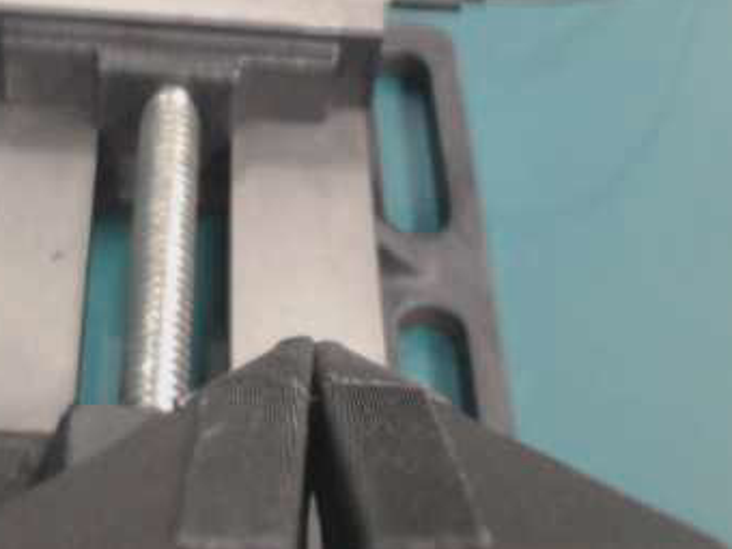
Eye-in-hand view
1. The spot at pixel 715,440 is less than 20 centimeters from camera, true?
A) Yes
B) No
B) No
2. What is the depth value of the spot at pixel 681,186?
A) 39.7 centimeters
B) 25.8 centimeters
A) 39.7 centimeters
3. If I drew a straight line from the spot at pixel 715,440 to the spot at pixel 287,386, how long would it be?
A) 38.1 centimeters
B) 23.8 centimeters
B) 23.8 centimeters
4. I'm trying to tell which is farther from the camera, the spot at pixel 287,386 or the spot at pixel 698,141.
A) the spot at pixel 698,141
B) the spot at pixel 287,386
A) the spot at pixel 698,141
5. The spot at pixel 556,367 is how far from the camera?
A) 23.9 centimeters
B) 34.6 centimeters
B) 34.6 centimeters
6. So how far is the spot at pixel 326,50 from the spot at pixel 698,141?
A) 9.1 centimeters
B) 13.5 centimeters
B) 13.5 centimeters
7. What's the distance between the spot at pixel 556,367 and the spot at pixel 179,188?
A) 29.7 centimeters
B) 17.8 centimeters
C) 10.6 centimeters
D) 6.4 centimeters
C) 10.6 centimeters
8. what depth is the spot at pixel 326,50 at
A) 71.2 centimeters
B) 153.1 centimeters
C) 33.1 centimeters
C) 33.1 centimeters
